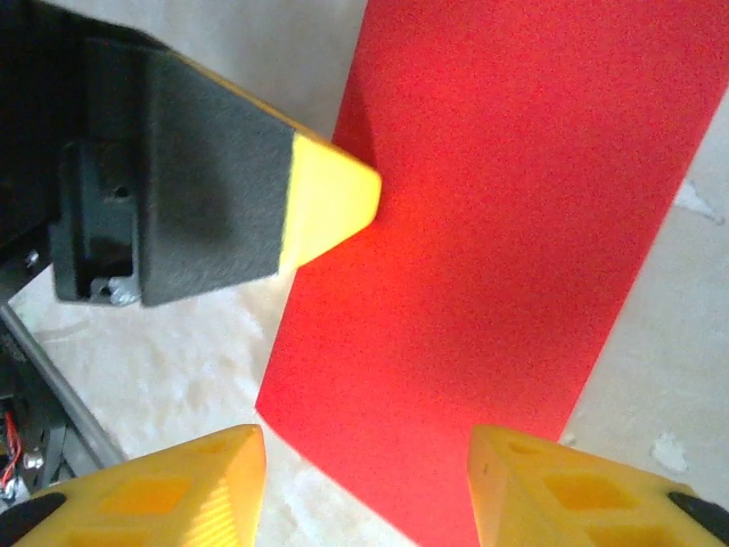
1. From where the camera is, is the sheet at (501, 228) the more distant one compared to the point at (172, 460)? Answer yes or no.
Yes
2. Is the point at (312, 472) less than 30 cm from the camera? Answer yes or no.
Yes
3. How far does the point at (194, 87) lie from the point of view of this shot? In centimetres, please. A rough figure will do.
Roughly 9 cm from the viewpoint.
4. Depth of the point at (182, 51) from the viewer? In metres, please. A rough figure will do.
Somewhere near 0.21 m.
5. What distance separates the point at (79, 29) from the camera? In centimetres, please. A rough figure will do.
Close to 9 cm.
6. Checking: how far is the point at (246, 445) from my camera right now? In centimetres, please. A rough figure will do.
The point at (246, 445) sits about 8 cm away.
